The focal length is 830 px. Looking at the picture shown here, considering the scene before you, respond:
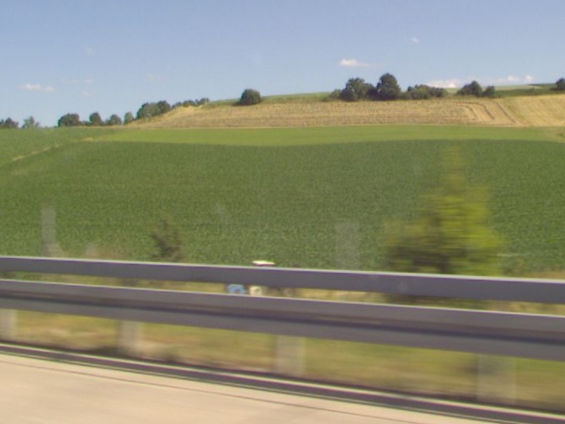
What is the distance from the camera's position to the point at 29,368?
8.05m

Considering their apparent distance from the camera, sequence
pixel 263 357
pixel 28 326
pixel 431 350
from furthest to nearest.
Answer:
pixel 28 326
pixel 263 357
pixel 431 350

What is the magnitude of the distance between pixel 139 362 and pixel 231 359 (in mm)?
890

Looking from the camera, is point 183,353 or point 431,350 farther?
point 183,353

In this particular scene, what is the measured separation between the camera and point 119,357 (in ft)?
27.5

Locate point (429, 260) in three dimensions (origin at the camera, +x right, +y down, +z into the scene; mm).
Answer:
(2339, 725, 12898)

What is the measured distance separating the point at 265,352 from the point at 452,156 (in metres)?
6.18

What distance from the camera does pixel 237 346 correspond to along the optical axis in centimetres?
862

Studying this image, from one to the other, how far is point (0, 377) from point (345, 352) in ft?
10.6

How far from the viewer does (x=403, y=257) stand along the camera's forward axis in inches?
515

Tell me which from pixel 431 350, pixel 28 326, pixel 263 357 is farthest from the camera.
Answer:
pixel 28 326

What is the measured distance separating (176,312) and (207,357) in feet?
2.11

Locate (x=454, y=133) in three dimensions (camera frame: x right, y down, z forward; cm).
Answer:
(278, -121, 1310)

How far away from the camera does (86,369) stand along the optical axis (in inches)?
318

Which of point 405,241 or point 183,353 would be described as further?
point 405,241

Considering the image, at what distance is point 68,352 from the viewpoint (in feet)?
28.8

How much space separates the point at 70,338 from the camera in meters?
9.47

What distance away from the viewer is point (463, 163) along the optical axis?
1314 cm

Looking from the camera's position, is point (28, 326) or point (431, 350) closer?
point (431, 350)

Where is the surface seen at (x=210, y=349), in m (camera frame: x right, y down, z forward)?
(-0.72, 1.35, 8.57)

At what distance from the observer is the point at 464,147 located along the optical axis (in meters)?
13.0

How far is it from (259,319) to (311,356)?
1.08 metres

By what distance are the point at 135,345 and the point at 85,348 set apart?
63 centimetres
